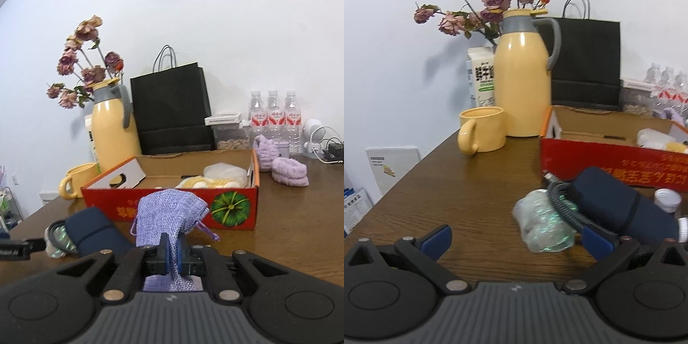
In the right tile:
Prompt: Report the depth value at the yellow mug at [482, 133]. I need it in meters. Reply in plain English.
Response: The yellow mug at [482, 133] sits 0.389 m from the camera.

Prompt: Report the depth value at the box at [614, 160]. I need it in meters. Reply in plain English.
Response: The box at [614, 160] sits 0.259 m from the camera.

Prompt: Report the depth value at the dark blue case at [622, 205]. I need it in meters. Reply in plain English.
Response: The dark blue case at [622, 205] sits 0.175 m from the camera.

